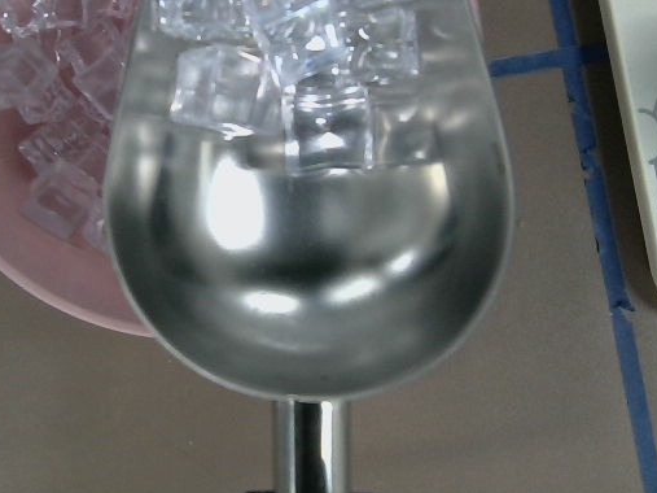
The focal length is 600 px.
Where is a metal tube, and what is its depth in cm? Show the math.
Pixel: (311, 430)
Edge pixels: (274, 459), (347, 458)
Apparent span = sqrt((347 - 274)^2 + (459 - 458)^2) = 73 px
Real span: about 1.5 cm
Depth = focal length * real span / apparent span = 600 * 1.5 / 73 = 12.3 cm
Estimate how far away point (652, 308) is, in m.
0.300
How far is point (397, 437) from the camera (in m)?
0.294
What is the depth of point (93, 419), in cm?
29.3
